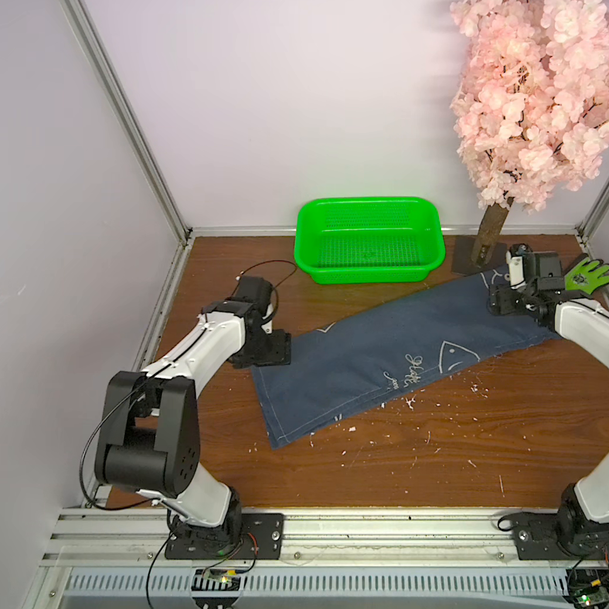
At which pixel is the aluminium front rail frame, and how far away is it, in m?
(346, 538), 0.761 m
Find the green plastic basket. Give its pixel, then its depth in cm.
(345, 240), 121.1 cm
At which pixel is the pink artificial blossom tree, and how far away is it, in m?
(553, 69), 0.684 m
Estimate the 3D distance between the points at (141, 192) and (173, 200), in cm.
9.7
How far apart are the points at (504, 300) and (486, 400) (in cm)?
22.1
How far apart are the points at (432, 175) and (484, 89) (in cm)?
35.9
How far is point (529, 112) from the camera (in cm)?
76.0
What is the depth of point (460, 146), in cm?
85.0
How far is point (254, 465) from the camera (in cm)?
83.2
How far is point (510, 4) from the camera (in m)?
0.70
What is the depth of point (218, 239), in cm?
123.7
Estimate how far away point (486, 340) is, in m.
0.99
